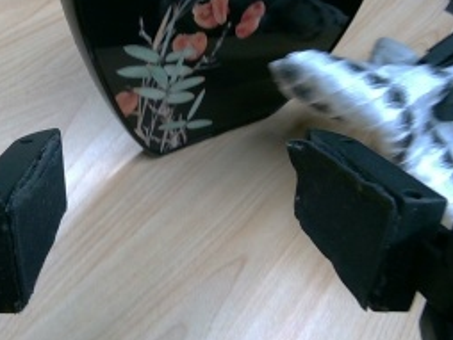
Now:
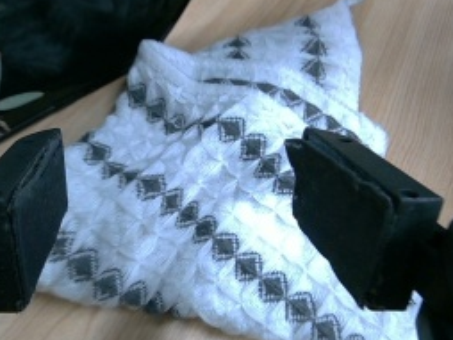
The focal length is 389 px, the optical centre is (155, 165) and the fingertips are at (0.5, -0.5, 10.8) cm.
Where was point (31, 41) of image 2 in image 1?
[219, 91]
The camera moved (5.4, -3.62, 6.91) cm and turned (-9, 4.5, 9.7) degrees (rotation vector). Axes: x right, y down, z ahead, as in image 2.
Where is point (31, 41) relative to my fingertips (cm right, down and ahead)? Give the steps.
Same point in image 1: (219, 91)
Lens distortion: small
With the camera's turn undone = (219, 91) rotated by (9, -4.5, -9.7) degrees = (171, 19)
Shift in x = 171 - 31 = 140 px
Pixels from centre = 171 - 155 = 16 px
Depth = (focal length × move right - pixels from centre × move ahead) / shift = (389 × 5.4 - 16 × 6.91) / 140 = (2100.6 - 110.56) / 140 = 1990.04 / 140 = 14.2 cm
Right of the camera = (x - centre x) × depth / focal length = (31 - 155) × 14.2 / 389 = -4.5 cm
Down from the camera = (y - centre y) × depth / focal length = (41 - 165) × 14.2 / 389 = -4.5 cm
From the fingertips = (right, down, depth) - fingertips = (-4.5, -4.5, 14.2) - (0.5, -0.5, 10.8) = (-5.0, -4.0, 3.4) cm
Between the fingers? no
